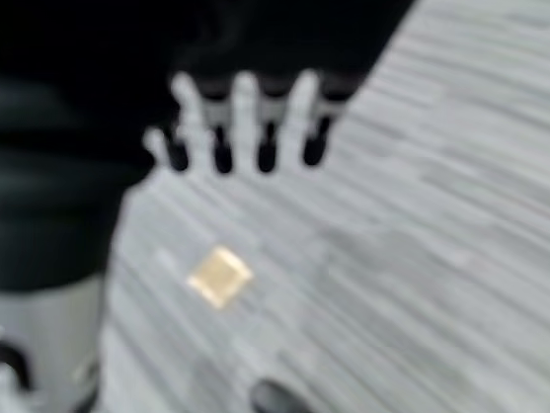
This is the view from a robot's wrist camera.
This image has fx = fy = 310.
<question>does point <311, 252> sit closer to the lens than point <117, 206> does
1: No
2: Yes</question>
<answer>1</answer>
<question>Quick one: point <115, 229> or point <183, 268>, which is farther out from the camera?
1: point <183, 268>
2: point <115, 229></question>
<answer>1</answer>
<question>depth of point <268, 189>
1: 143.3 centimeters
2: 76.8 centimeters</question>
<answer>2</answer>
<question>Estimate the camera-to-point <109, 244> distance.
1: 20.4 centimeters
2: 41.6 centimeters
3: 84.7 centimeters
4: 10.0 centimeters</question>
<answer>4</answer>
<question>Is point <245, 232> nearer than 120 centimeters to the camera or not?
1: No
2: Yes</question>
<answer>2</answer>
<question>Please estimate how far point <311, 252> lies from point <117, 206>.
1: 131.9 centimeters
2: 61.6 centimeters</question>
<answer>2</answer>
